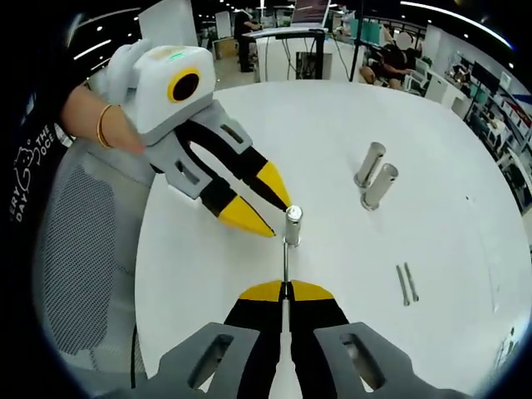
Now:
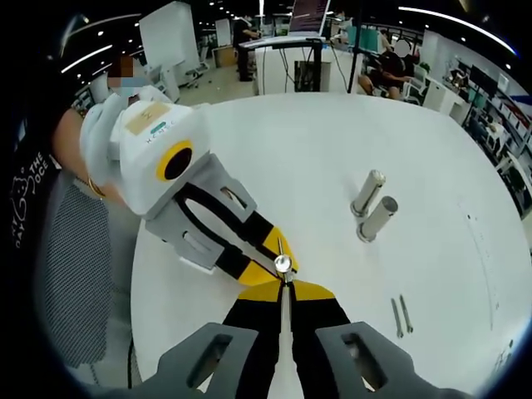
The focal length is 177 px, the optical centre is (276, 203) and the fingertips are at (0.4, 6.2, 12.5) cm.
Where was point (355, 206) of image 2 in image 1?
[358, 178]
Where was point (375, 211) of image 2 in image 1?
[377, 179]
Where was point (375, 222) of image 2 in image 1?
[378, 190]
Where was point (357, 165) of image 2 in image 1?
[358, 142]
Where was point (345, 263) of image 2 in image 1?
[350, 229]
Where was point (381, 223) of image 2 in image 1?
[383, 190]
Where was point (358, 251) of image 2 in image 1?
[361, 217]
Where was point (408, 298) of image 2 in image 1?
[412, 267]
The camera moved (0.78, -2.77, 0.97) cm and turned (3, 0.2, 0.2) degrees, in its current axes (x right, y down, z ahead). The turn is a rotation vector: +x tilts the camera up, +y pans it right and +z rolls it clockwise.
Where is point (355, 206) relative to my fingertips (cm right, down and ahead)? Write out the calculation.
In image 1: (358, 178)
Lens distortion: too large to triangulate
Depth by eye ~ 20.8 cm
Right of the camera ~ 9.9 cm
Down from the camera ~ 0.4 cm
From the fingertips = (right, down, depth) - fingertips = (9.9, 0.4, 20.8) - (0.4, 6.2, 12.5) = (9.5, -5.8, 8.3) cm
Would closing now pinch that exact spot? no
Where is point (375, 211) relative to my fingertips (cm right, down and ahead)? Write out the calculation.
In image 1: (377, 179)
Lens distortion: too large to triangulate
Depth by eye ~ 16.0 cm
Right of the camera ~ 10.0 cm
Down from the camera ~ 0.8 cm
From the fingertips = (right, down, depth) - fingertips = (10.0, 0.8, 16.0) - (0.4, 6.2, 12.5) = (9.6, -5.4, 3.5) cm
Would closing now pinch that exact spot? no
